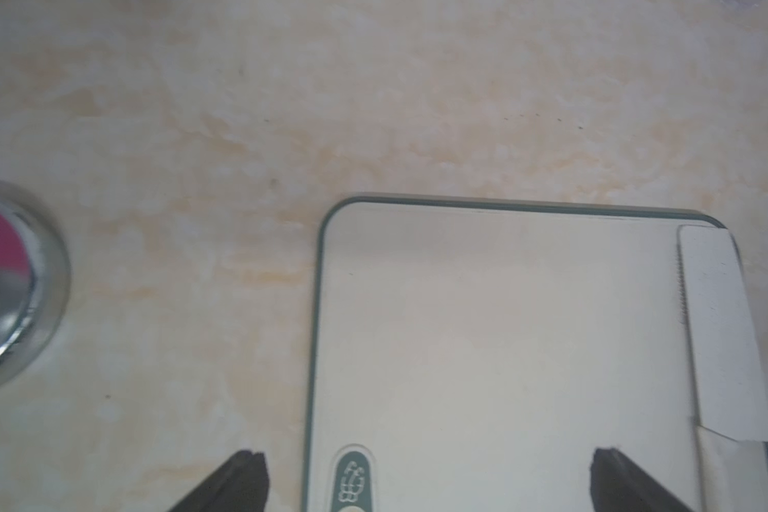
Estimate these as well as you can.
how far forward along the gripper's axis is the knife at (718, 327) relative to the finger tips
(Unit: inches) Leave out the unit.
8

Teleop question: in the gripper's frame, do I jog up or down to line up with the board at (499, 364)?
down

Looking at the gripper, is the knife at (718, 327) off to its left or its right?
right

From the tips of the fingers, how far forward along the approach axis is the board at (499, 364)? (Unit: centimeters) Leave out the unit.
15

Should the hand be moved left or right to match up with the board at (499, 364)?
right

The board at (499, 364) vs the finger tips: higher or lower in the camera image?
higher

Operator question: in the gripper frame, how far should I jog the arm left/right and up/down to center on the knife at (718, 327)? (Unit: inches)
11 to the right, 5 down

